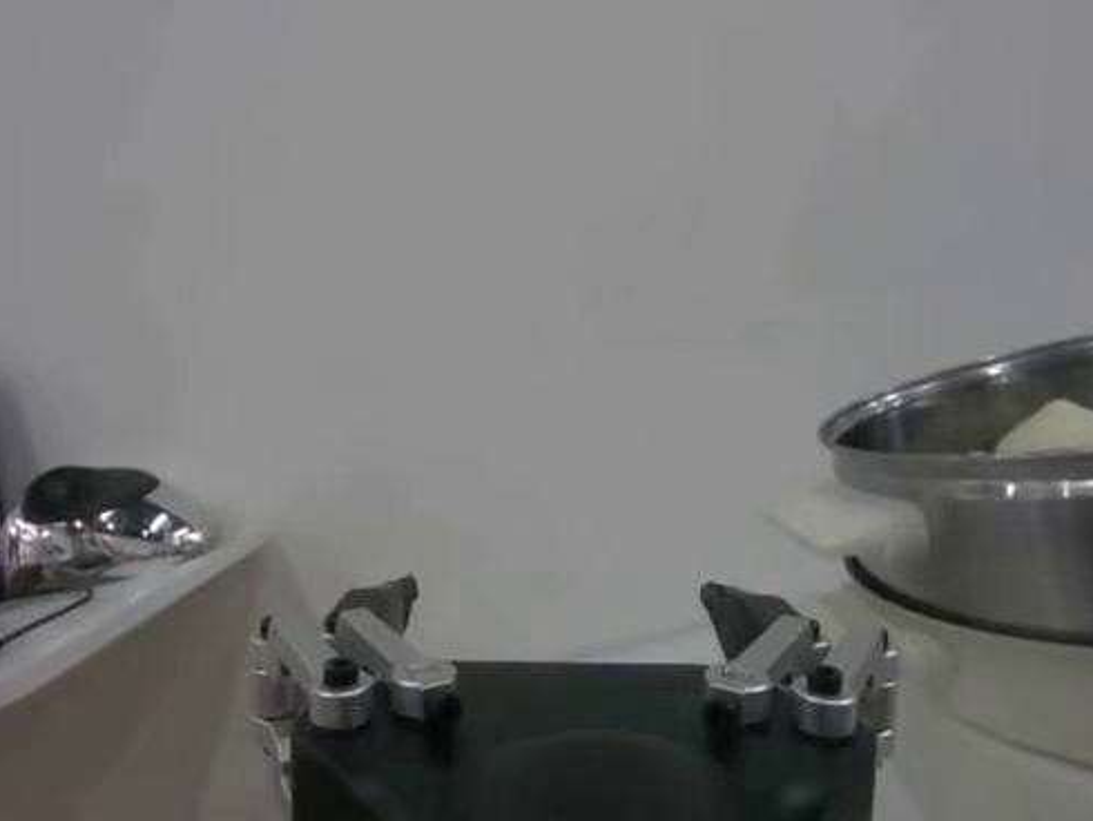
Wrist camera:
Work out how far the handle seen at (839,520) is from the camera's viewpoint. Measure in mm. Digits only.
331
